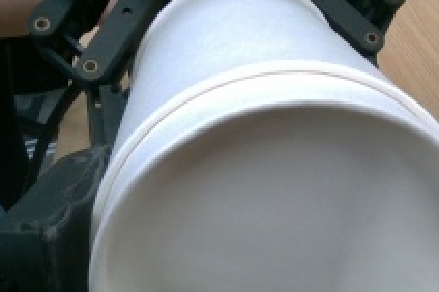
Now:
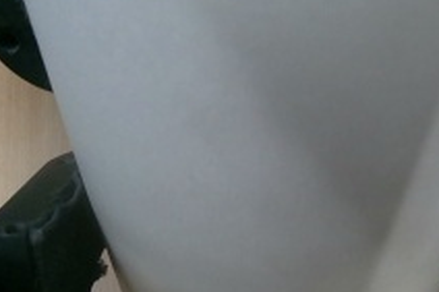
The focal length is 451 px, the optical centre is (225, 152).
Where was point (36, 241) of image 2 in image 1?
on the gripper
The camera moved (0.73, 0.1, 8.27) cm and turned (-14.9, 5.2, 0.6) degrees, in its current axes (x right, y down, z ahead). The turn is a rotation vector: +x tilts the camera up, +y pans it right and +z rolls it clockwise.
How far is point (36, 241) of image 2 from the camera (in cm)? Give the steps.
In image 1: it moves with the camera, so can't triangulate
Depth: about 6.7 cm
